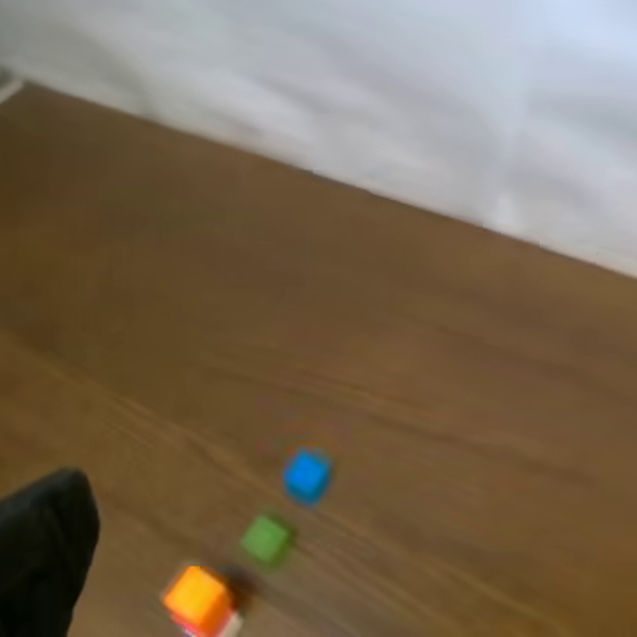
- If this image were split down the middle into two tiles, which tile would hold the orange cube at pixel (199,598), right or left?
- Left.
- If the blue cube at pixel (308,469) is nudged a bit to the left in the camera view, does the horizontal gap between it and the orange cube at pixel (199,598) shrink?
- Yes.
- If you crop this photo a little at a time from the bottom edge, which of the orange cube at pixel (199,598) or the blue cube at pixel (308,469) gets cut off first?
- The orange cube.
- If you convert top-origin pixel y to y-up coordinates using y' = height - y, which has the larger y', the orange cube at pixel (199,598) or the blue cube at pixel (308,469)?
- The blue cube.
